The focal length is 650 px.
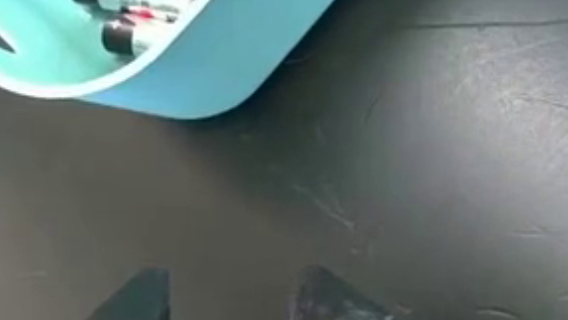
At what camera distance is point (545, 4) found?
7.55 inches

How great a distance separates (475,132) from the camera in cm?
19.0

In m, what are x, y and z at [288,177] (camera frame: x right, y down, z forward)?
(0.001, 0.006, 0.201)

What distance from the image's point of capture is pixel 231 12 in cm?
14.1

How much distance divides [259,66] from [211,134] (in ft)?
0.115

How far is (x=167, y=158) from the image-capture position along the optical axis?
21.3 centimetres

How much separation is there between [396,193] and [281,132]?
0.128ft

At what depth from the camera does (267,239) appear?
0.652 feet

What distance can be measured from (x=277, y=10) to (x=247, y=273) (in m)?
0.080

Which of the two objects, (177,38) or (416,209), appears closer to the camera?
(177,38)

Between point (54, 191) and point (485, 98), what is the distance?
0.466 ft

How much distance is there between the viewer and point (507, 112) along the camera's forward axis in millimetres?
189

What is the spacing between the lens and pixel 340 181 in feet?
0.645

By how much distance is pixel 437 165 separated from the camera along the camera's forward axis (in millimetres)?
191

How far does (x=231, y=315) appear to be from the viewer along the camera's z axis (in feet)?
0.647

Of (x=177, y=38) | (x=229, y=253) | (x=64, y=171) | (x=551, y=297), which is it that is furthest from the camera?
(x=64, y=171)

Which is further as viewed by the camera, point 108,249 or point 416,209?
point 108,249

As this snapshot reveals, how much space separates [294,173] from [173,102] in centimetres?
5.0

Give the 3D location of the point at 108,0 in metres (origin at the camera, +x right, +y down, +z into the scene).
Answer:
(-0.060, -0.054, 0.216)

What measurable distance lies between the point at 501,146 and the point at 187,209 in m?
0.093

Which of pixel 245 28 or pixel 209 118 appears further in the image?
pixel 209 118

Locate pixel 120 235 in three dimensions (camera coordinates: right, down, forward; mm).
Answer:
(-55, 25, 212)

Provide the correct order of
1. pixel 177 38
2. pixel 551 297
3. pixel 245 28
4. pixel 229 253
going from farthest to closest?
pixel 229 253 > pixel 551 297 > pixel 245 28 > pixel 177 38
